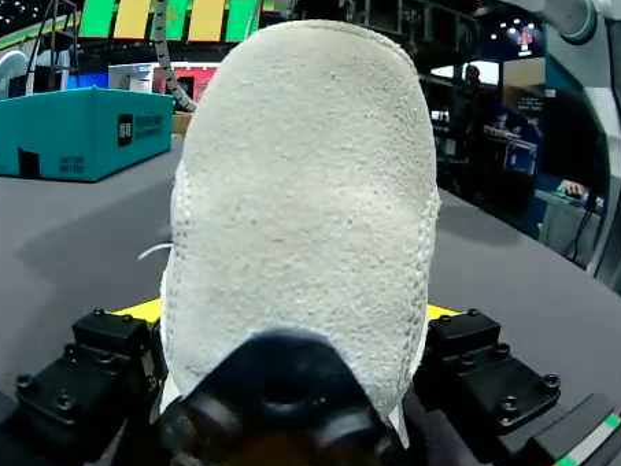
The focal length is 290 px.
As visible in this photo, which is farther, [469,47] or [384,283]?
[469,47]

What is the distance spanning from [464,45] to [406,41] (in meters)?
0.651

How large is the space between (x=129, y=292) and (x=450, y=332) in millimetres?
170

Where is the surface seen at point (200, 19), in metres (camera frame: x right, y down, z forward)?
(-1.916, -3.667, 3.790)

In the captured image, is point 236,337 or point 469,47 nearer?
point 236,337

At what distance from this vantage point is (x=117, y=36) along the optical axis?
10.761ft

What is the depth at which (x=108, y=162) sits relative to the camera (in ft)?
1.214

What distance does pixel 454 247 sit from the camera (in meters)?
0.277

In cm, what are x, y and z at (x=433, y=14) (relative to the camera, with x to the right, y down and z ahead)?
(115.4, -190.7, 188.1)

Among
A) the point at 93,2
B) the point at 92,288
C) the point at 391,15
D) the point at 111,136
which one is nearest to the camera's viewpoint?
the point at 92,288

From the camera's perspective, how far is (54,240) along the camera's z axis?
0.587 feet

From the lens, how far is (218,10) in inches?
148.78

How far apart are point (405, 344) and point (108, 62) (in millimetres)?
5791

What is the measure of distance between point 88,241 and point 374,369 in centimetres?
24.2

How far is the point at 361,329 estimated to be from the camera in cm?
5.7

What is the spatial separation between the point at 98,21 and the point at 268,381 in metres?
5.704

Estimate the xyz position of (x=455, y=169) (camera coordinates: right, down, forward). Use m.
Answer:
(1.505, -0.613, 2.675)

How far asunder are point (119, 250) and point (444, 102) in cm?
294.1

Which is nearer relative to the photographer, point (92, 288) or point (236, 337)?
point (236, 337)

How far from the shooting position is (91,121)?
30.1 cm

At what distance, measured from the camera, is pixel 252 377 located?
5.1cm

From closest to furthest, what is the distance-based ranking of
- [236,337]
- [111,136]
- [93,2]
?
1. [236,337]
2. [111,136]
3. [93,2]

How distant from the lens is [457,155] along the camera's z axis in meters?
2.612
